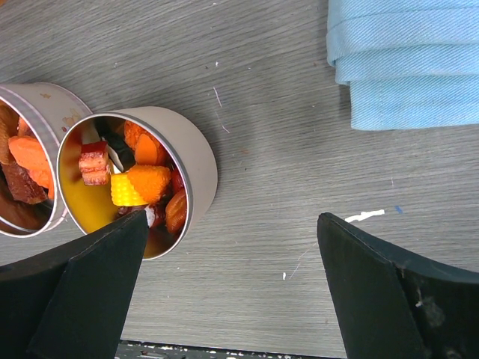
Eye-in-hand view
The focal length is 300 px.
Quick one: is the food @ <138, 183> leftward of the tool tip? Yep.
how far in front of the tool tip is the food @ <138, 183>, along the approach Roughly 6.7 cm.
